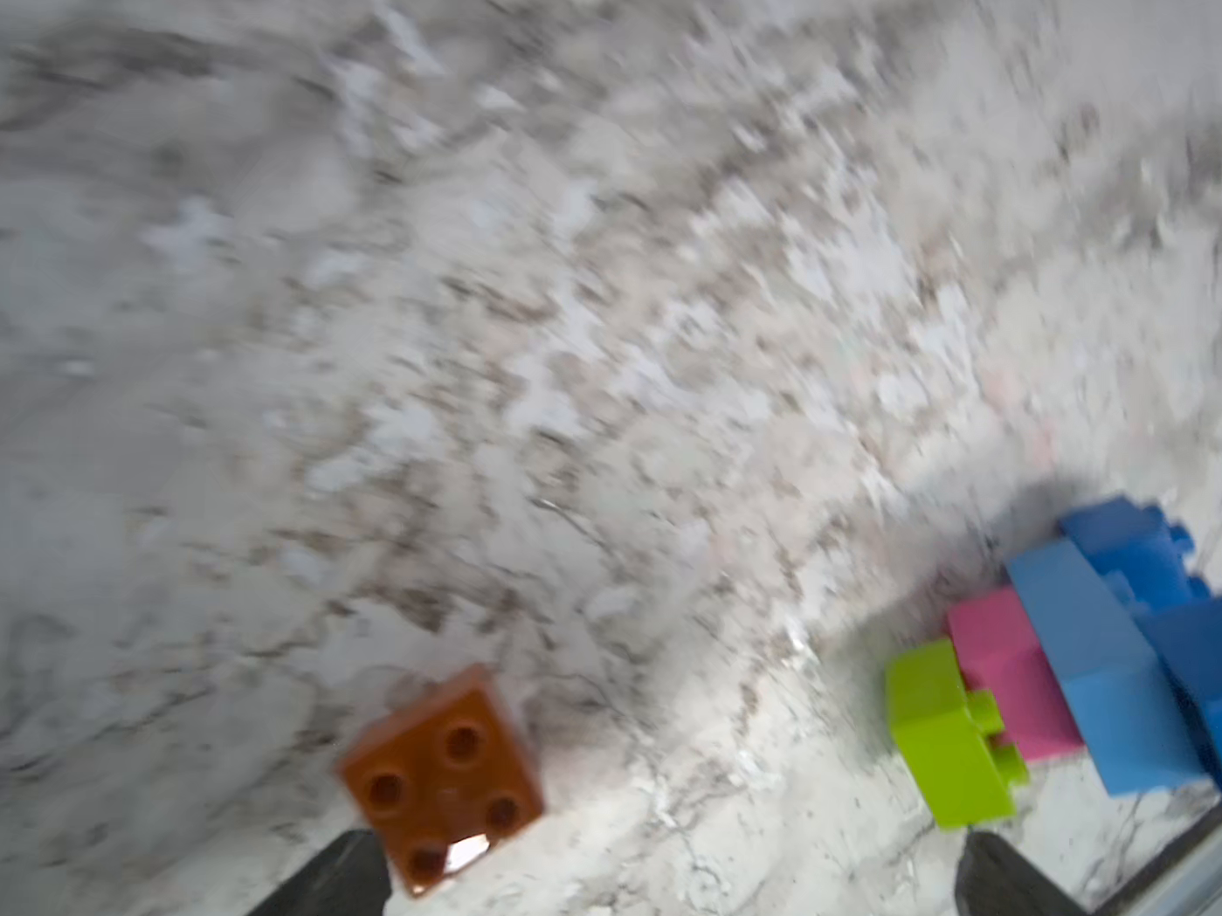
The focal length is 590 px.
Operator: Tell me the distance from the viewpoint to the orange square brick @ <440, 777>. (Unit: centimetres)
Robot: 12.0
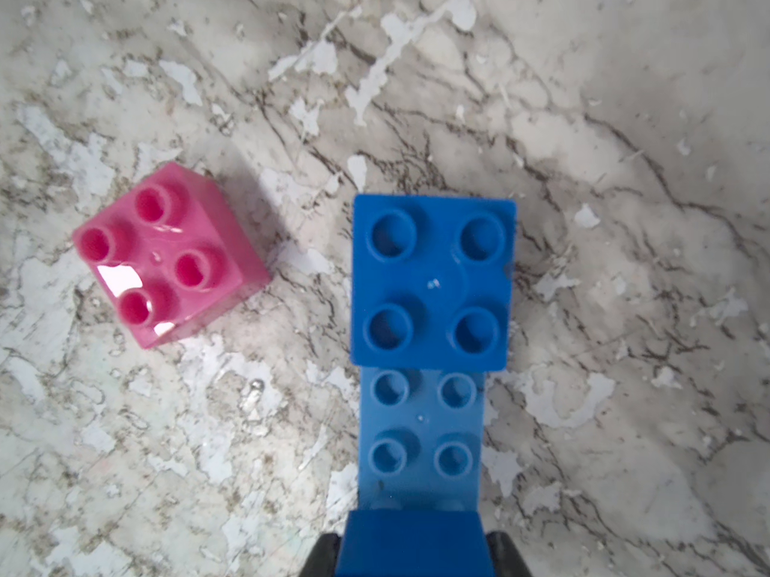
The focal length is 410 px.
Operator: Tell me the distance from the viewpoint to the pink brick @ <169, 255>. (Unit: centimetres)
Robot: 9.9
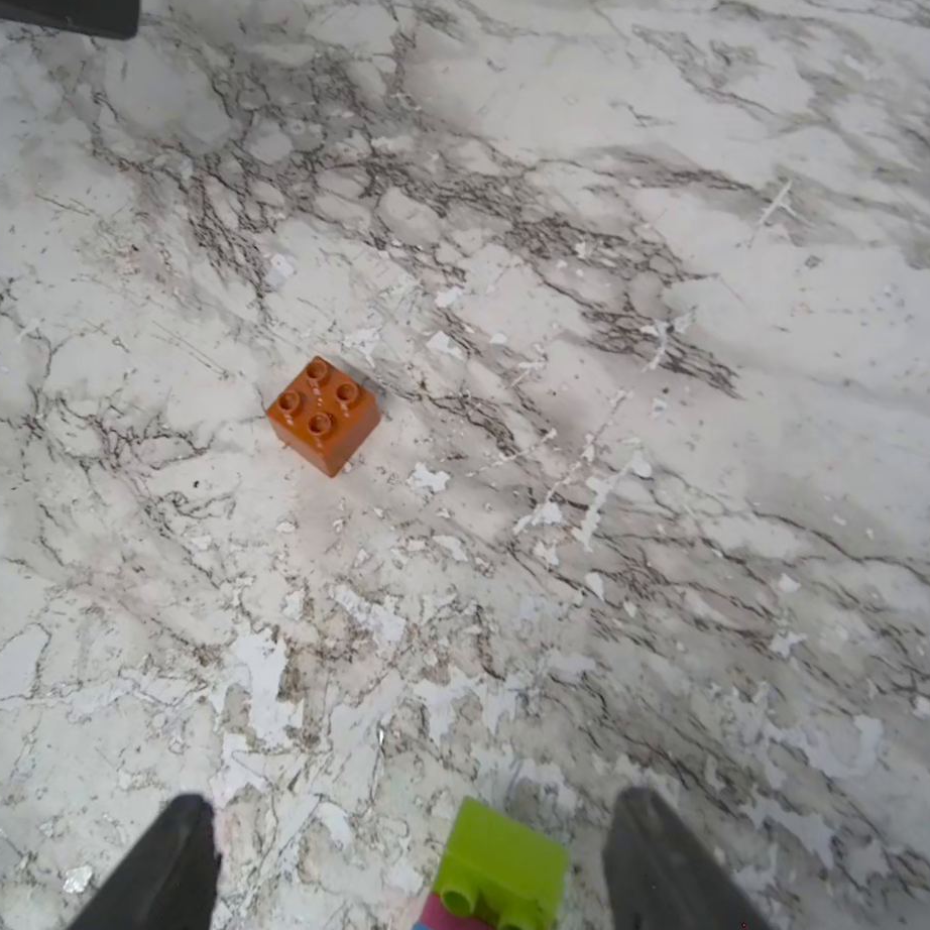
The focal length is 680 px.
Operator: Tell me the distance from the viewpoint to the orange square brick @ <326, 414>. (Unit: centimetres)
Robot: 26.0
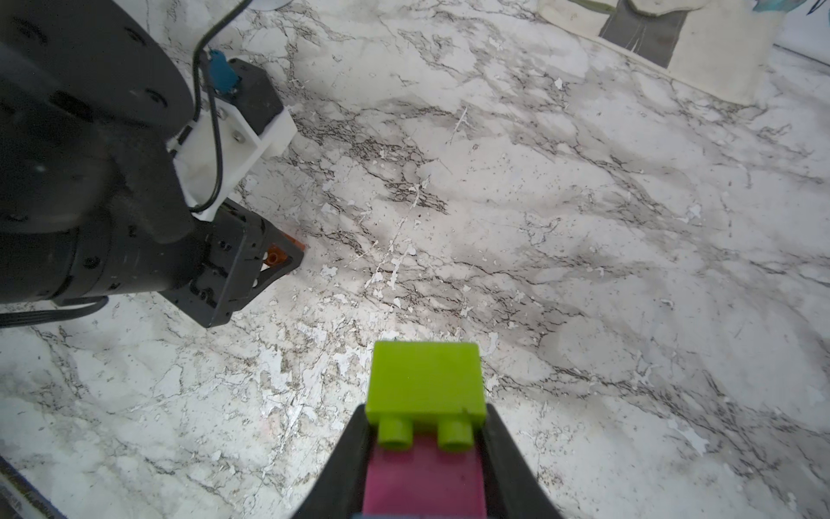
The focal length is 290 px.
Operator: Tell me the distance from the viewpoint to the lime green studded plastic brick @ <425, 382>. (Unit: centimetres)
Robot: 8.0
